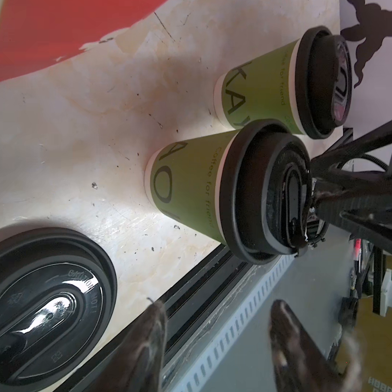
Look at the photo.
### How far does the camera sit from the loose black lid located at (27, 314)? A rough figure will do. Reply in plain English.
The depth of the loose black lid located at (27, 314) is 15 cm.

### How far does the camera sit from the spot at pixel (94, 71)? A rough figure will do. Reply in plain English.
The depth of the spot at pixel (94, 71) is 18 cm.

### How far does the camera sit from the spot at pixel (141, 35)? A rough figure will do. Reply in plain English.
The depth of the spot at pixel (141, 35) is 20 cm.

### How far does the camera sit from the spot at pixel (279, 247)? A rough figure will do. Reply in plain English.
The depth of the spot at pixel (279, 247) is 14 cm.

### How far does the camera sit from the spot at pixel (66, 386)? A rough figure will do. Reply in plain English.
The depth of the spot at pixel (66, 386) is 20 cm.

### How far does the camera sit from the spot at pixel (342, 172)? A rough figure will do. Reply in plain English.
The depth of the spot at pixel (342, 172) is 19 cm.

